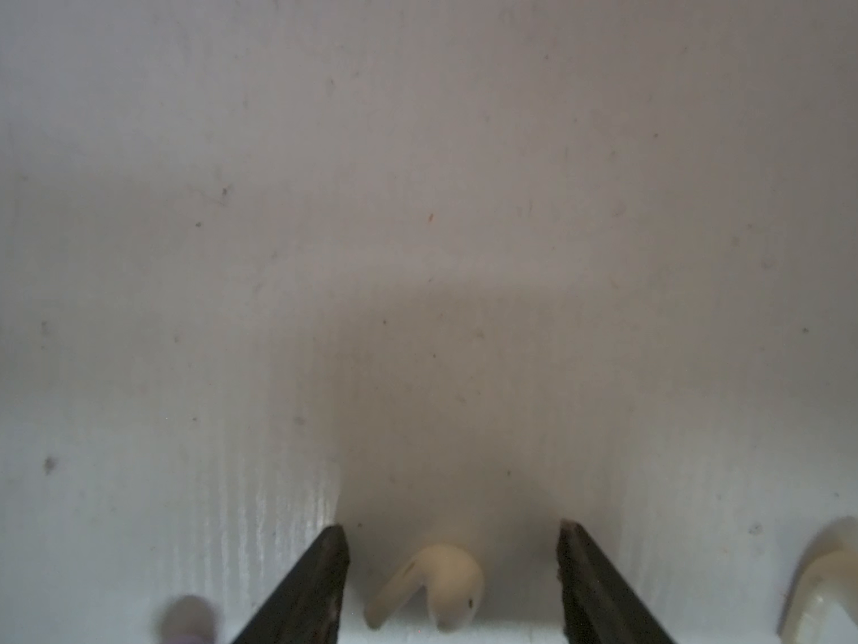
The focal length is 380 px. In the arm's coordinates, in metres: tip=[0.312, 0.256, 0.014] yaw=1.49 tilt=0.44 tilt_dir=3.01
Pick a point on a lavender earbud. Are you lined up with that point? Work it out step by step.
Lavender earbud: pixel (179, 640)
Going straight down, the gripper lands at: (448, 534)
Gap right in the image: about -0.067 m
Gap up in the image: about -0.020 m
Image right, in the arm's axes = (cos(yaw), sin(yaw)) = (cos(1.49), sin(1.49)) = (0.081, 0.997)
Image up, in the arm's axes = (-sin(yaw), cos(yaw)) = (-0.997, 0.081)
Move = gap right * image right + gap up * image up = -0.067 * (0.081, 0.997) + (-0.020) * (-0.997, 0.081) = (0.015, -0.068) m
New position = tip + move = (0.312, 0.256) + (0.015, -0.068) = (0.327, 0.188) m
Length of the move = sqrt(0.015^2 + (-0.068)^2) = 0.070 m
Lined up (within 0.02 m)? 0.070 >= 0.02, so no
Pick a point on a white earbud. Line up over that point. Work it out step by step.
White earbud: pixel (431, 585)
Going straight down, the gripper lands at: (448, 534)
Gap right in the image: about -0.005 m
Gap up in the image: about -0.012 m
Image right, in the arm's axes = (cos(yaw), sin(yaw)) = (cos(1.49), sin(1.49)) = (0.081, 0.997)
Image up, in the arm's axes = (-sin(yaw), cos(yaw)) = (-0.997, 0.081)
Move = gap right * image right + gap up * image up = -0.005 * (0.081, 0.997) + (-0.012) * (-0.997, 0.081) = (0.012, -0.006) m
New position = tip + move = (0.312, 0.256) + (0.012, -0.006) = (0.324, 0.250) m
Length of the move = sqrt(0.012^2 + (-0.006)^2) = 0.013 m
Lined up before the move (within 0.02 m)? 0.013 < 0.02, so yes
